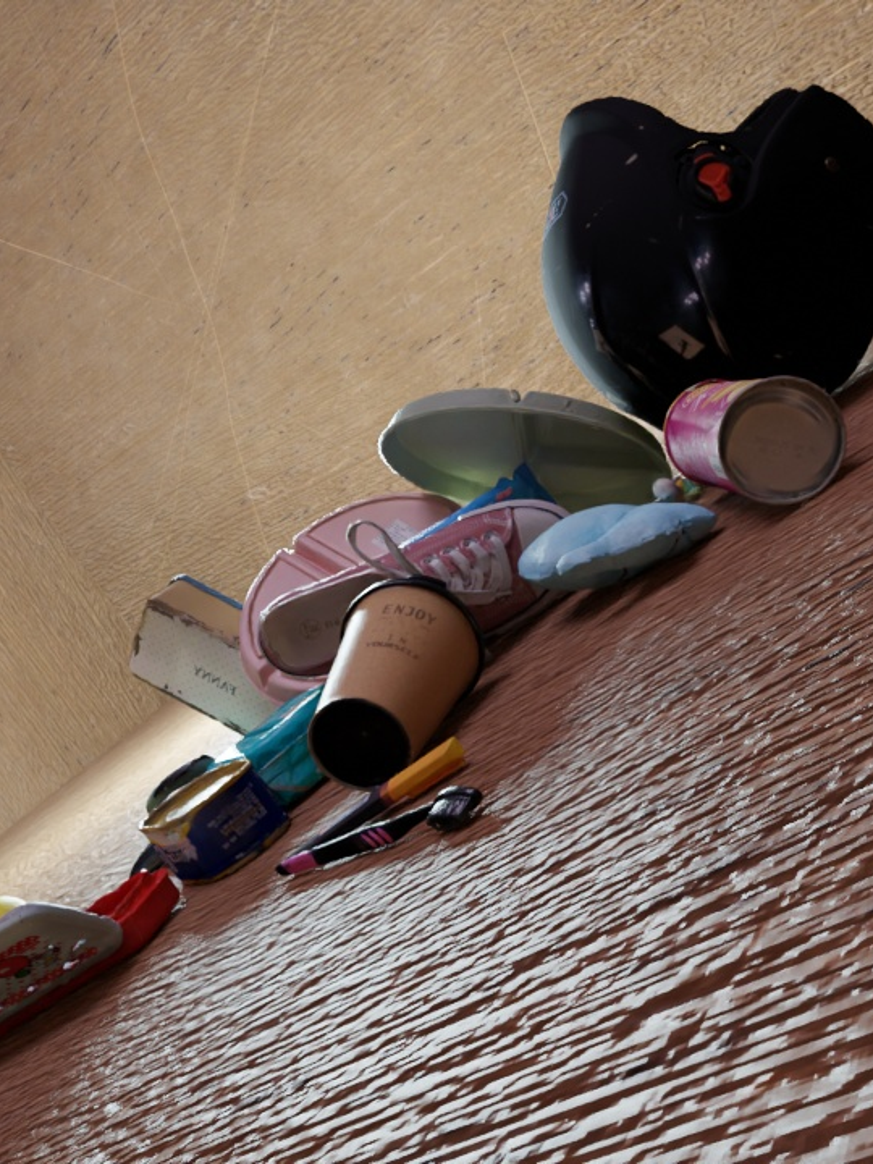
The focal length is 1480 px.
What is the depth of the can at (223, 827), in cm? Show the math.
Opposite edges: (161, 860), (271, 789)
Physical size across the view ~ 8.5 cm
Apparent size = sqrt((271 - 161)**2 + (860 - 789)**2) = 131 px
Depth = focal length * physical size / apparent size = 1480 * 8.5 / 131 = 96.0 cm
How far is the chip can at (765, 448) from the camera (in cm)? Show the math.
Opposite edges: (662, 438), (846, 438)
Physical size across the view ~ 11.0 cm
Apparent size = 846 - 662 = 184 px
Depth = focal length * physical size / apparent size = 1480 * 11.0 / 184 = 88.5 cm
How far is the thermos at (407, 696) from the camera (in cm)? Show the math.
Opposite edges: (435, 579), (362, 788)
Physical size across the view ~ 13.2 cm
Apparent size = sqrt((435 - 362)**2 + (788 - 579)**2) = 221 px
Depth = focal length * physical size / apparent size = 1480 * 13.2 / 221 = 88.4 cm
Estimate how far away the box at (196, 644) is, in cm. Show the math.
Opposite edges: (139, 623), (282, 702)
Physical size across the view ~ 13.9 cm
Apparent size = sqrt((282 - 139)**2 + (702 - 623)**2) = 163 px
Depth = focal length * physical size / apparent size = 1480 * 13.9 / 163 = 126.2 cm
